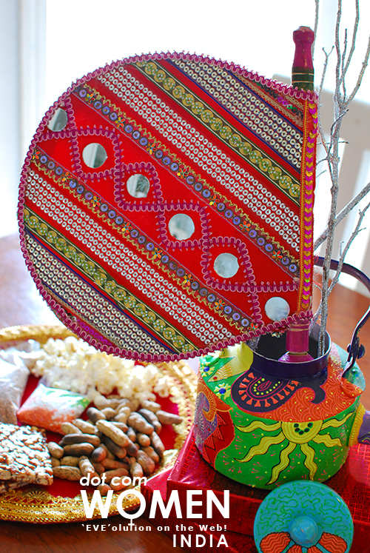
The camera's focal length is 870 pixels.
The estimated distance from the spot at (254, 318) to the plastic wrapped snack seen at (52, 408) is 315 millimetres.
The estimated distance from the groundnut pile seen at (112, 443) to the peanut seen at (80, 439) is 35 millimetres.
The estimated distance from the spot at (226, 474) to the spot at (178, 429) is 142 millimetres.
Measured from the camera, the groundnut pile is 930 millimetres away.
The peanut seen at (80, 439) appears at a camera distance of 927 millimetres.
Seen from the camera, the plastic wrapped snack seen at (52, 408) lies at a depth of 958 millimetres.
The range from the camera to the spot at (178, 429) is 981 millimetres.
